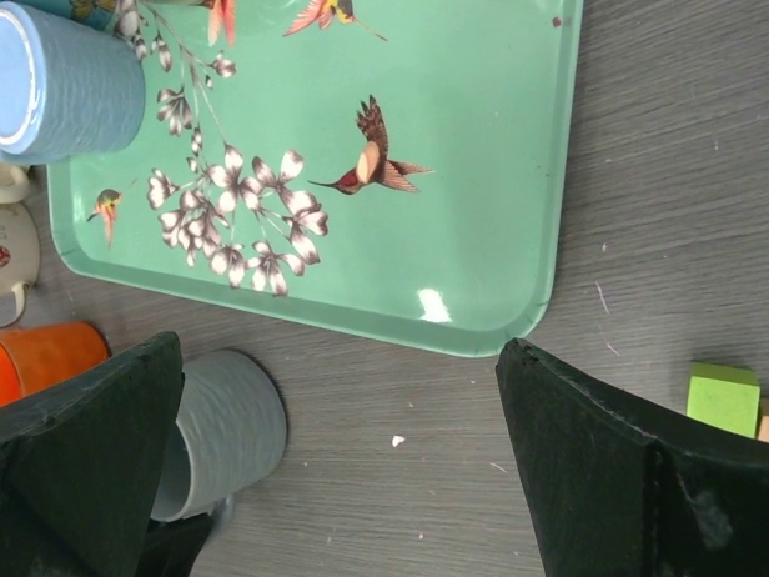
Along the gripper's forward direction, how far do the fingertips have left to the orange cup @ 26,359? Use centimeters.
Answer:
The orange cup @ 26,359: 16 cm.
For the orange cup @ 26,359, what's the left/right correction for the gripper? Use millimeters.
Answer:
263 mm to the left, approximately.
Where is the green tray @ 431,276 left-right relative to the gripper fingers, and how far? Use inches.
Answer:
Approximately 2 in to the right.
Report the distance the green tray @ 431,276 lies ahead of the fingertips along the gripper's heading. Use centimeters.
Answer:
About 12 cm along the axis.
